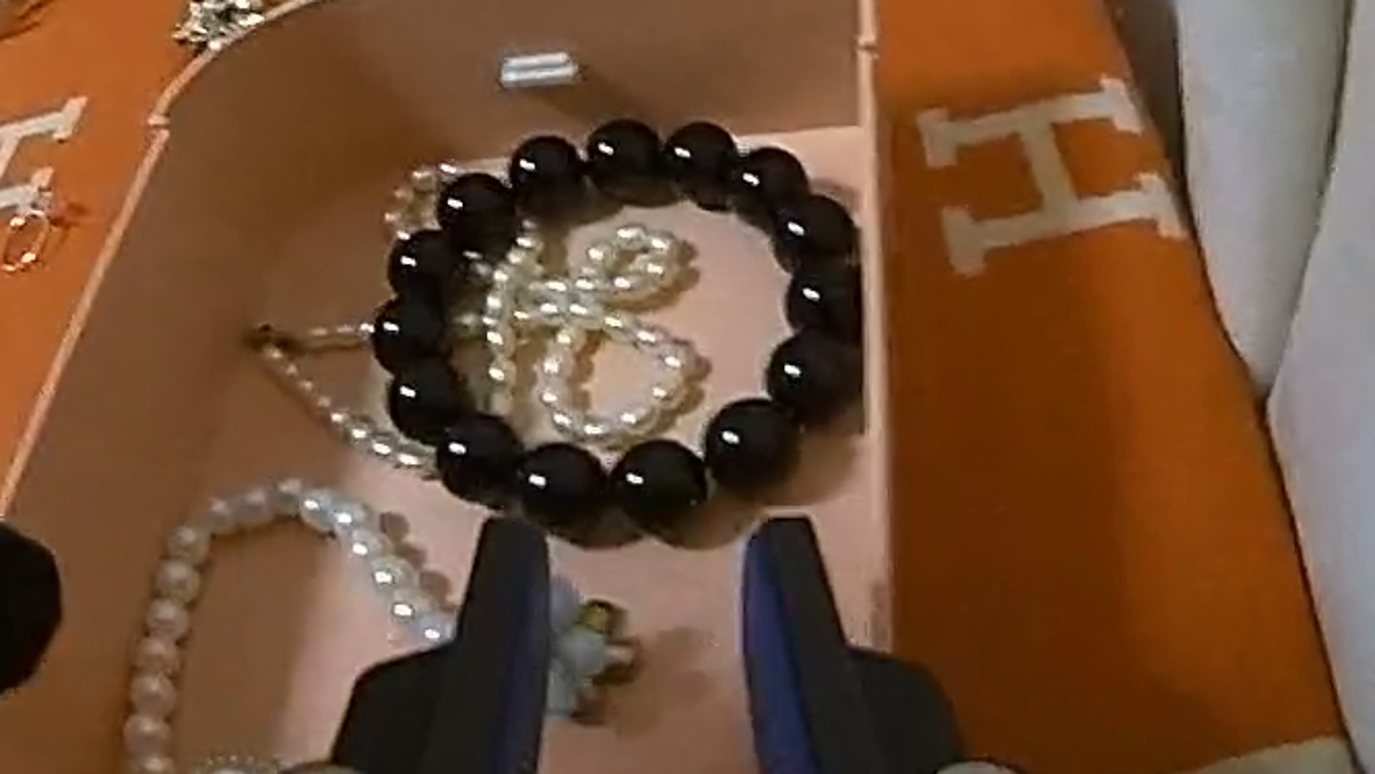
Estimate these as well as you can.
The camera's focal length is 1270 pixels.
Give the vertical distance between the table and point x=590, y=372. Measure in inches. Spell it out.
Zero inches
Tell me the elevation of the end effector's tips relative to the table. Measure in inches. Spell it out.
Two inches
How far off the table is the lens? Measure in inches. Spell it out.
Seven inches
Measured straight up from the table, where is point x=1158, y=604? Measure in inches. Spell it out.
Zero inches
